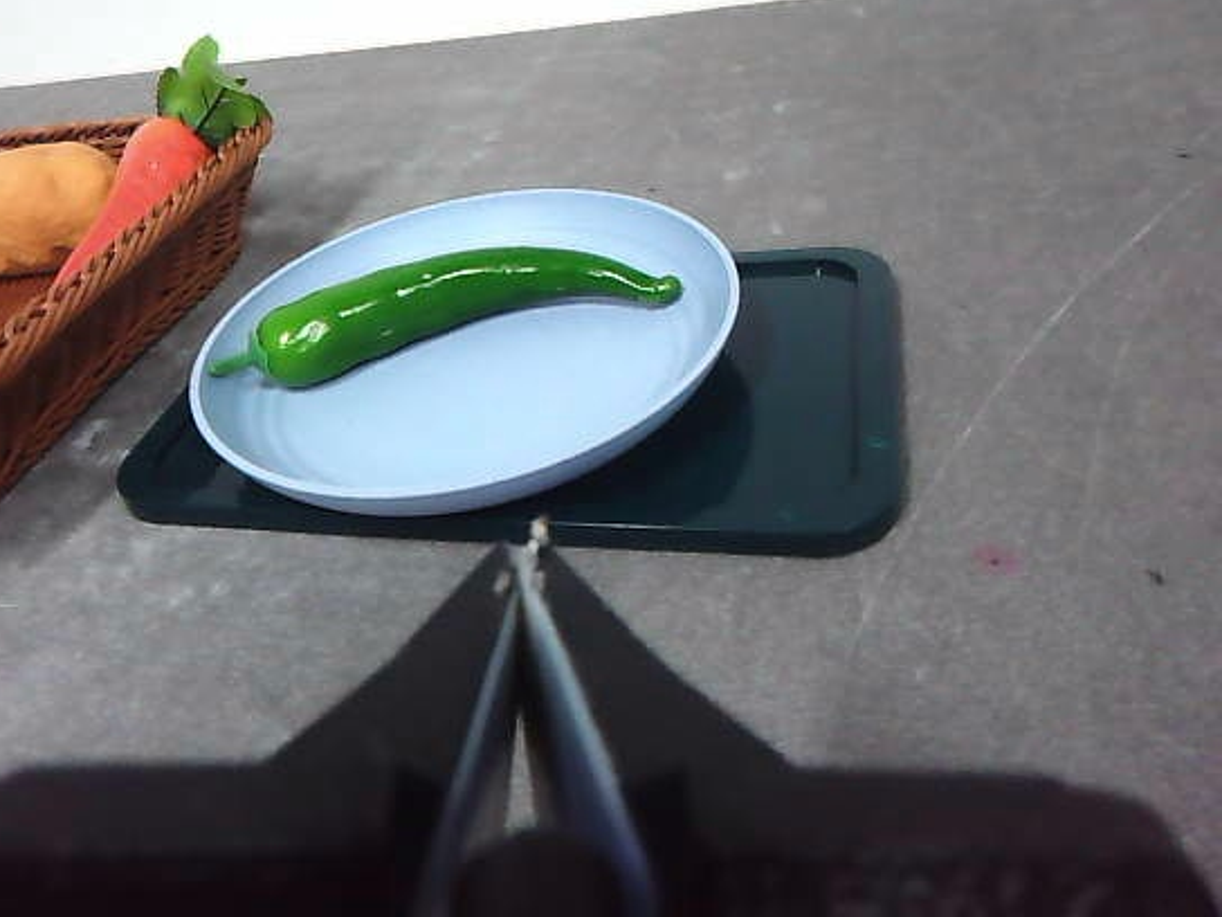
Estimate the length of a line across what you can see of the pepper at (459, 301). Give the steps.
Physical span ≈ 15.3 cm
Edge pixels: (234, 353), (624, 263)
Apparent span = sqrt((624 - 234)^2 + (353 - 263)^2) = 400 px
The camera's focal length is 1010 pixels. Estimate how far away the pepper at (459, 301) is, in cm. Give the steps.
Distance = focal length * physical span / apparent span = 1010 * 15.3 / 400 = 38.6 cm
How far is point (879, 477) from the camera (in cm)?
29.4
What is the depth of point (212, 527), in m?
0.343
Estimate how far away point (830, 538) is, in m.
0.280
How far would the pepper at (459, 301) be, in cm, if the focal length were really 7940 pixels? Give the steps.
Distance = focal length * physical span / apparent span = 7940 * 15.3 / 400 = 303.7 cm
